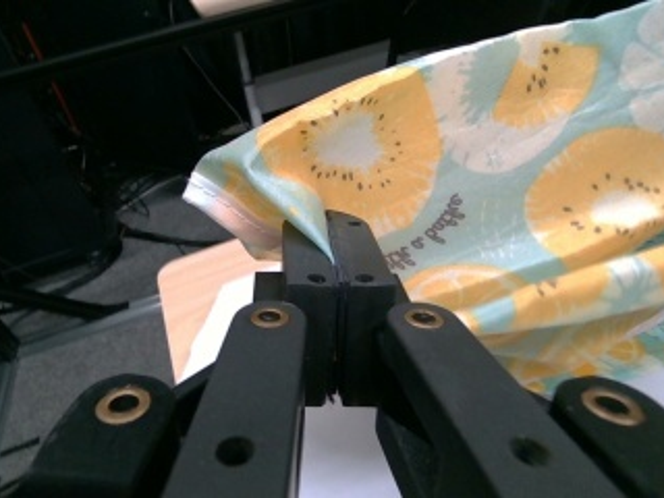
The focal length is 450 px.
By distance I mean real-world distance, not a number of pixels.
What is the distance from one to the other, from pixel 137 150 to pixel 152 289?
66.9cm

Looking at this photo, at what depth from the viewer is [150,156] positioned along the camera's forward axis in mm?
1775

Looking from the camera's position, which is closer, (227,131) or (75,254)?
(75,254)

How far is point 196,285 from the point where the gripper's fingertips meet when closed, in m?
0.43

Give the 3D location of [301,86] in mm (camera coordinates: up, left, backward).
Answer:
(624, 118, -1722)

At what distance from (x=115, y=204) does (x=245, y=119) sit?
0.69 metres

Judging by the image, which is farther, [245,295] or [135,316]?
[135,316]

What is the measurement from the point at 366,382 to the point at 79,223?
5.295ft

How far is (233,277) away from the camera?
512mm

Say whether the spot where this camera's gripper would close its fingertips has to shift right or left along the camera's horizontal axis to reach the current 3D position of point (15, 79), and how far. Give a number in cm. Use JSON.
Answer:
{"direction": "left", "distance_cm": 64.5}

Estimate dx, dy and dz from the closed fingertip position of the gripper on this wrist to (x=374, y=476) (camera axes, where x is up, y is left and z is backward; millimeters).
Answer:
(-136, -27, -172)

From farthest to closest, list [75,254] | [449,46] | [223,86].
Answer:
[223,86], [75,254], [449,46]

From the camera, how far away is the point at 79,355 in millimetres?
1246

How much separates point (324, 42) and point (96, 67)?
4.472 feet

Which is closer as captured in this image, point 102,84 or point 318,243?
point 318,243

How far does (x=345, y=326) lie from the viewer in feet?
0.29

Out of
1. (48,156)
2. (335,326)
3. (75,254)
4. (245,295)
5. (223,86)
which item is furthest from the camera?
(223,86)

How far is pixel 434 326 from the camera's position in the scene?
0.248 ft

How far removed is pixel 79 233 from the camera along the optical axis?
4.806ft

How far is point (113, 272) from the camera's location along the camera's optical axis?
1.52 metres

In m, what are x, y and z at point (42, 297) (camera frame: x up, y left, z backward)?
(-0.141, 0.838, -1.230)

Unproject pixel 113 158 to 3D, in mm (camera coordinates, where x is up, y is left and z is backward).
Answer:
(391, 948, -1870)

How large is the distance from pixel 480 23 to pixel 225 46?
1.16 metres

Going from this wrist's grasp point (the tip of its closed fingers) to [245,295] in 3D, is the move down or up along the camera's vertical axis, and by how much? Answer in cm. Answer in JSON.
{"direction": "down", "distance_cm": 4.1}

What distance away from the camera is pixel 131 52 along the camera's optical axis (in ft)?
3.02

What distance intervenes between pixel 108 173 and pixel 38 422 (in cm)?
111.3

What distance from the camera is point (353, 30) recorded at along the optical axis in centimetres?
202.4
